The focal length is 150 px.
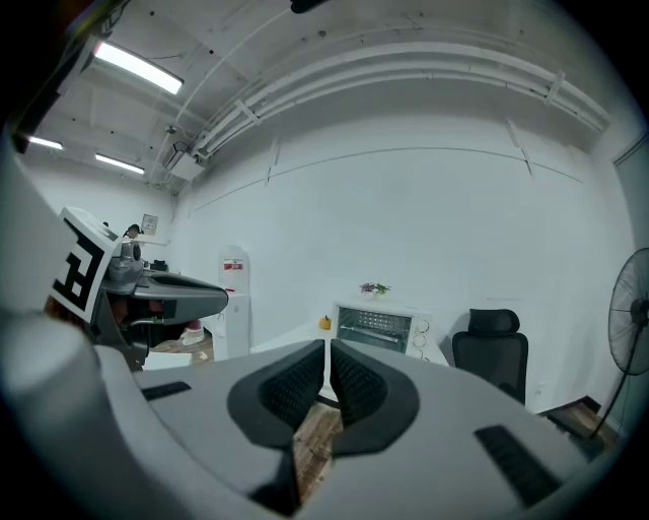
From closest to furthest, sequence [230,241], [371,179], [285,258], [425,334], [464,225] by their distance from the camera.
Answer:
[425,334] → [464,225] → [371,179] → [285,258] → [230,241]

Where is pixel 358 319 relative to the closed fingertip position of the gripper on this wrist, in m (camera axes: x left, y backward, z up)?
(-0.192, -0.772, -0.276)

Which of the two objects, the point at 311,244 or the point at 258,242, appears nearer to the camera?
the point at 311,244

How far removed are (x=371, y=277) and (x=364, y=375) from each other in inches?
38.71

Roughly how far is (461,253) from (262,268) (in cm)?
163.7

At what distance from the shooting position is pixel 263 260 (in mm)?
1444

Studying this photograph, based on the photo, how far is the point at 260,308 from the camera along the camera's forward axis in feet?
4.66

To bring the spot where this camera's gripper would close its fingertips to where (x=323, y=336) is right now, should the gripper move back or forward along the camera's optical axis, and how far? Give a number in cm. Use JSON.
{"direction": "forward", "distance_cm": 78.0}

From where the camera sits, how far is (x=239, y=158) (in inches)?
75.37

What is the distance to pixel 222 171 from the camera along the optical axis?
6.970ft

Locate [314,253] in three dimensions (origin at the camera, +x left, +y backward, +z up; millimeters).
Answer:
(102, -1207, 88)

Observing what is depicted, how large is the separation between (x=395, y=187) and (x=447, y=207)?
0.39 metres

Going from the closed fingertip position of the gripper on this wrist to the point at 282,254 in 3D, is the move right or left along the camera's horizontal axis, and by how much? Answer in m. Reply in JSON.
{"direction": "left", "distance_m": 0.402}

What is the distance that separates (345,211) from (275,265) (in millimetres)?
782

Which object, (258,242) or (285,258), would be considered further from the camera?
(258,242)

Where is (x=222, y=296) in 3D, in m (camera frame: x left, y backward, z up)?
(0.124, -0.158, -0.037)

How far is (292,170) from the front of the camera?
1.40m

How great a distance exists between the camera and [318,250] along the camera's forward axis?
119.5 cm

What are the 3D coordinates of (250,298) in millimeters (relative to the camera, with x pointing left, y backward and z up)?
(802, -1484, -351)

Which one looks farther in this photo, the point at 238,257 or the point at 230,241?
the point at 230,241

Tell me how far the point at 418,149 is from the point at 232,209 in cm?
215.8

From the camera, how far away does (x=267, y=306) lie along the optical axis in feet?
4.53

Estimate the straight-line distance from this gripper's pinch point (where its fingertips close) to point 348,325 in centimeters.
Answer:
79.3

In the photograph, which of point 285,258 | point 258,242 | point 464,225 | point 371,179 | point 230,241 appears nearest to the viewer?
point 464,225

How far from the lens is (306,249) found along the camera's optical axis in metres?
1.24

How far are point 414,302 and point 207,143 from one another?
10.530 ft

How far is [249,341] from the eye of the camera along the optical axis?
1.46m
